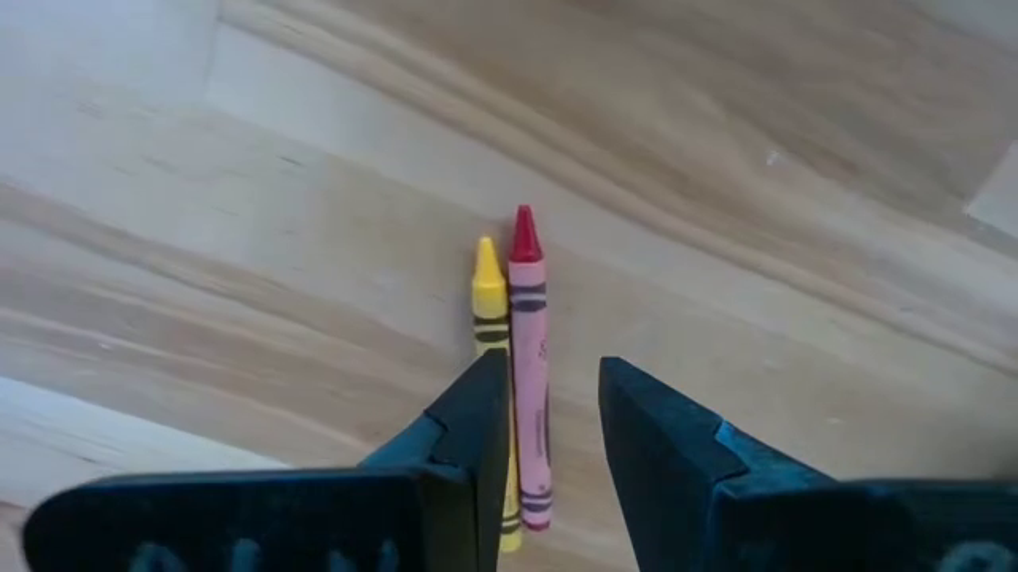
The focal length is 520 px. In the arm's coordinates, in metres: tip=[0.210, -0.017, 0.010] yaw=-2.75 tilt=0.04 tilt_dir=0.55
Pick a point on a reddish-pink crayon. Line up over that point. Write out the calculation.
Reddish-pink crayon: at (527, 318)
Spot straight below the gripper: (562, 328)
Error right in the image ≈ -0.008 m
Error up in the image ≈ 0.006 m
Image right, in the arm's axes = (cos(yaw), sin(yaw)) = (cos(-2.75), sin(-2.75)) = (-0.924, -0.382)
Image up, in the arm's axes = (-sin(yaw), cos(yaw)) = (0.382, -0.924)
Move = error right × image right + error up × image up = -0.008 × (-0.924, -0.382) + 0.006 × (0.382, -0.924) = (0.010, -0.002) m
Goal = tip + move = (0.210, -0.017) + (0.010, -0.002) = (0.220, -0.019) m
Length of the move = √(0.010² + (-0.002)²) = 0.010 m
Lined up before moving (within 0.02 m)? 0.010 < 0.02, so yes
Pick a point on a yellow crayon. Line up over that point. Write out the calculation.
Yellow crayon: at (490, 310)
Spot straight below the gripper: (562, 328)
Error right in the image ≈ -0.017 m
Error up in the image ≈ 0.008 m
Image right, in the arm's axes = (cos(yaw), sin(yaw)) = (cos(-2.75), sin(-2.75)) = (-0.924, -0.382)
Image up, in the arm's axes = (-sin(yaw), cos(yaw)) = (0.382, -0.924)
Move = error right × image right + error up × image up = -0.017 × (-0.924, -0.382) + 0.008 × (0.382, -0.924) = (0.019, -0.001) m
Goal = tip + move = (0.210, -0.017) + (0.019, -0.001) = (0.229, -0.018) m
Length of the move = √(0.019² + (-0.001)²) = 0.019 m
Lined up before moving (within 0.02 m)? 0.019 < 0.02, so yes
